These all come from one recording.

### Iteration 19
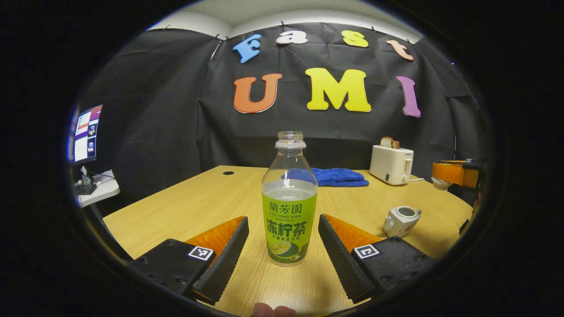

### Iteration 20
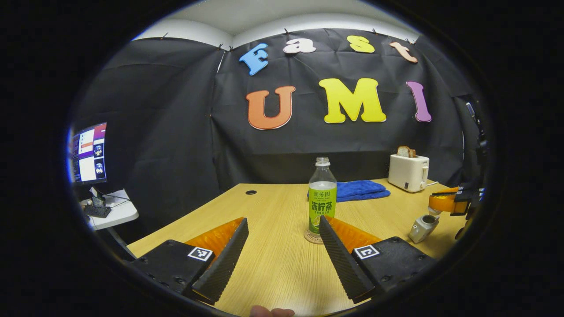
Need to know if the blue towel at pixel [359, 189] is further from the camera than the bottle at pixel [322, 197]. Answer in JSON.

{"answer": true}

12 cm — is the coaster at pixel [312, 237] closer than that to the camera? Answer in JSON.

{"answer": false}

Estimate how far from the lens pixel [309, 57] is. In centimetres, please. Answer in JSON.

{"answer_cm": 69.4}

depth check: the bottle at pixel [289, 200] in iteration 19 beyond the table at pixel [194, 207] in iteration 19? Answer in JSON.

{"answer": false}

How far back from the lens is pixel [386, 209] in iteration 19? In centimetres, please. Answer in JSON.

{"answer_cm": 28.6}

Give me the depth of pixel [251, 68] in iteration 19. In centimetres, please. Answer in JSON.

{"answer_cm": 73.7}

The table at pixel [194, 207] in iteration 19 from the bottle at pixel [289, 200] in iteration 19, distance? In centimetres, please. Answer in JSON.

{"answer_cm": 33.5}

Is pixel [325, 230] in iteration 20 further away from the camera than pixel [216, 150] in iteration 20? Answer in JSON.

{"answer": false}

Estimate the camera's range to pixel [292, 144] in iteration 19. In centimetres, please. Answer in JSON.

{"answer_cm": 13.5}

